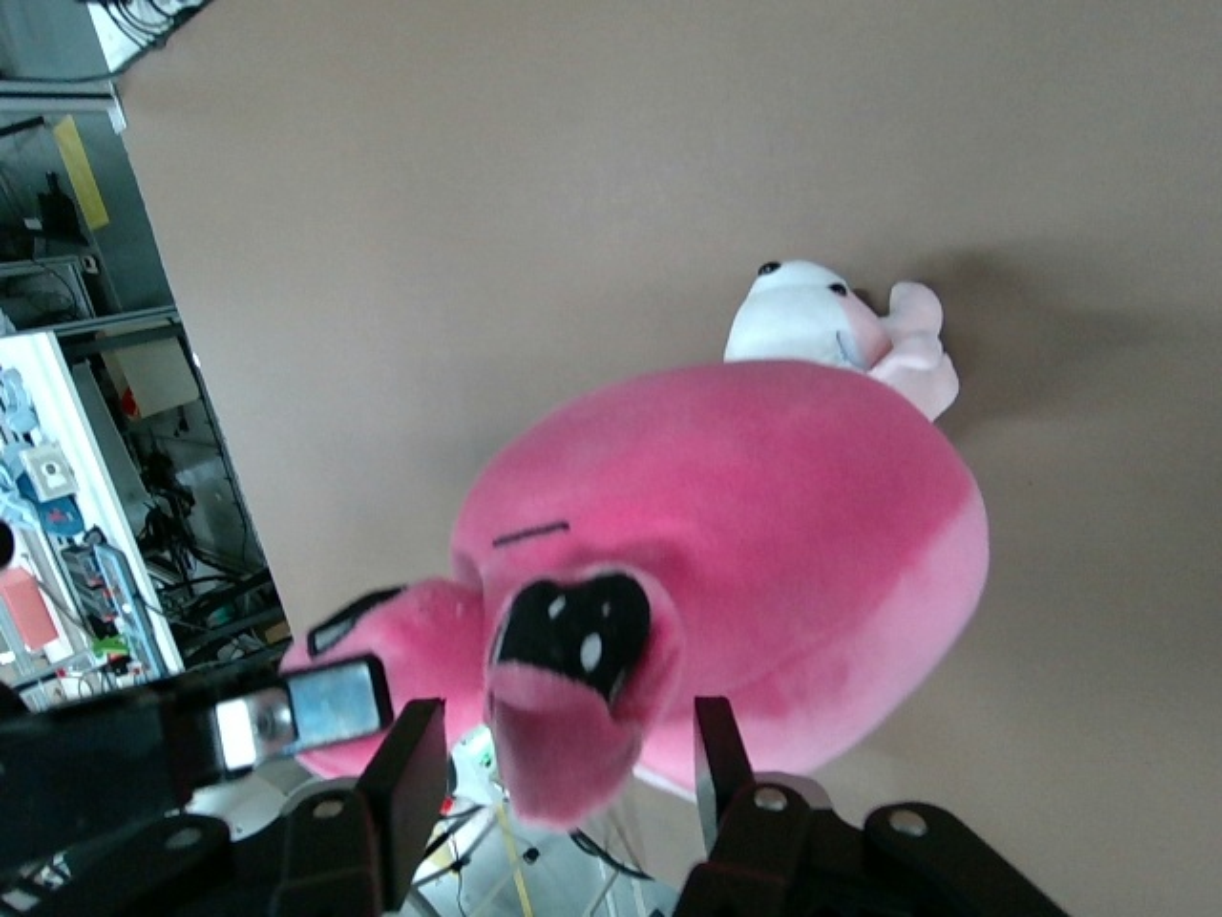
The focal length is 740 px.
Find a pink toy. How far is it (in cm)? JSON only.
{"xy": [753, 533], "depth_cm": 17.8}
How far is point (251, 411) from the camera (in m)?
1.308
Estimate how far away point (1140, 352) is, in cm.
45.2
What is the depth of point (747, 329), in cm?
43.7
